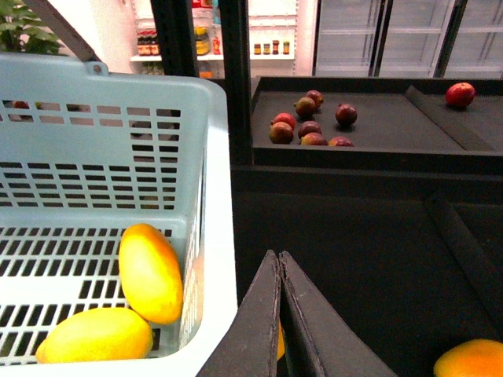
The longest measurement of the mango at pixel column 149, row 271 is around 11.1 centimeters.
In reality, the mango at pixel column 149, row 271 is 5.9 centimeters wide.
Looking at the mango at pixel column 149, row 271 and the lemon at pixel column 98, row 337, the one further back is the mango.
